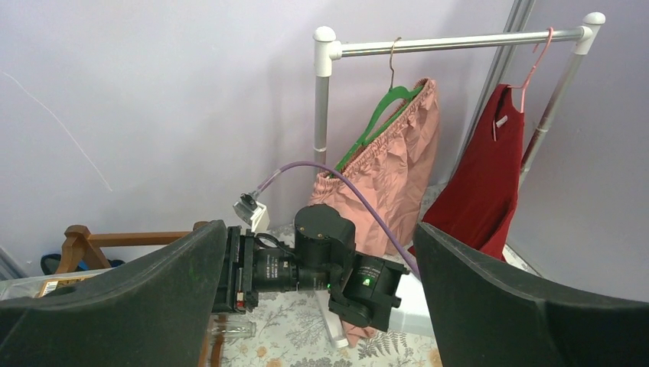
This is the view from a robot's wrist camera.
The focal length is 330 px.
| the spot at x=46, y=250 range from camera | 68.8 centimetres. |
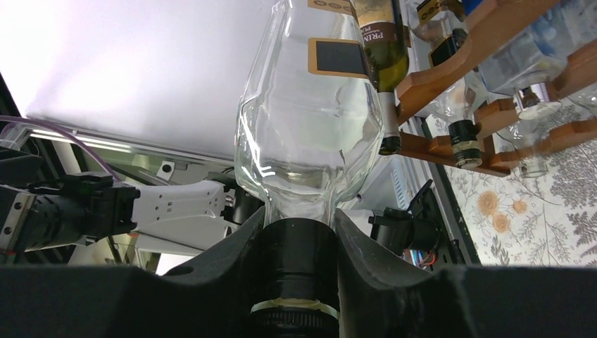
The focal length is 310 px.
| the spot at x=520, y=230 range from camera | 43.5 centimetres. |
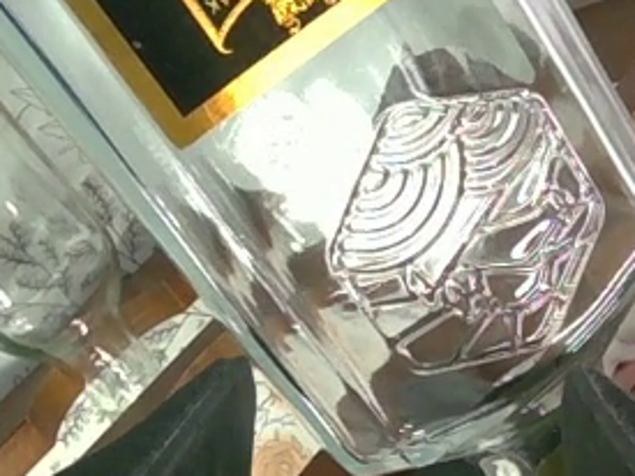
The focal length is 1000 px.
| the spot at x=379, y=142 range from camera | 13.1 centimetres. |
